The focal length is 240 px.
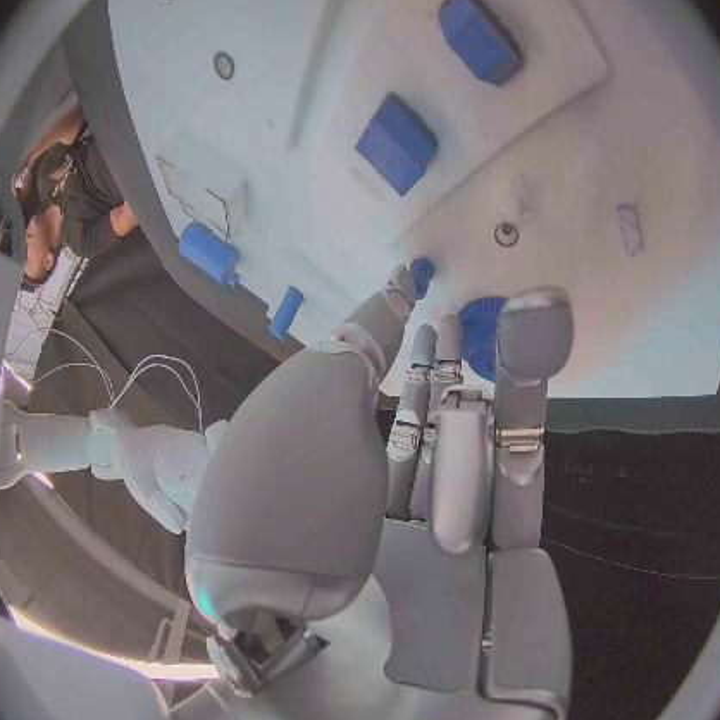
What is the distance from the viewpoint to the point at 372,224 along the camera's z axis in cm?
11.8

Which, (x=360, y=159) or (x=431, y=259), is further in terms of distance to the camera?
(x=431, y=259)

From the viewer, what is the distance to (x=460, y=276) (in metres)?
0.114

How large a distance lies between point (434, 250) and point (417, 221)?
0.016 m

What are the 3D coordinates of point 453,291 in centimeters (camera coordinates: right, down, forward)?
(5.3, -3.1, 12.4)

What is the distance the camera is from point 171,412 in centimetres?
98.8

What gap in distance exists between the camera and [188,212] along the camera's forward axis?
0.565ft

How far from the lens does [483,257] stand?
0.321 feet

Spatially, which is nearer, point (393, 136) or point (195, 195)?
point (393, 136)

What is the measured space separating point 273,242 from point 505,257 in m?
0.169

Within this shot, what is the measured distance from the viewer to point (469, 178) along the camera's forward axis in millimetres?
75

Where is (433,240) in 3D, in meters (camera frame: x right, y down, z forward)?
(0.036, -0.047, 0.107)

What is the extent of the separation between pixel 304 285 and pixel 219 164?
0.109 metres

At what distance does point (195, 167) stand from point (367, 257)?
5.24 inches

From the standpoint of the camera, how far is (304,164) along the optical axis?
10.7 cm

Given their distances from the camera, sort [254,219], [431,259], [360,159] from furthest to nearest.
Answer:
[254,219], [431,259], [360,159]

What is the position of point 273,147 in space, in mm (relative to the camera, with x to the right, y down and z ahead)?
(-45, -91, 101)

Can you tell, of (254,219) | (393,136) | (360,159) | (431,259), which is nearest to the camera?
(393,136)

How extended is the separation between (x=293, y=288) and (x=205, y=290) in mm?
468

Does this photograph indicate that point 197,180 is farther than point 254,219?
No

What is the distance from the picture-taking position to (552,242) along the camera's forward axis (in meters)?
0.073

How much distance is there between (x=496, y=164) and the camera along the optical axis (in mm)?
65

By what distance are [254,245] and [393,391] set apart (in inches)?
9.48
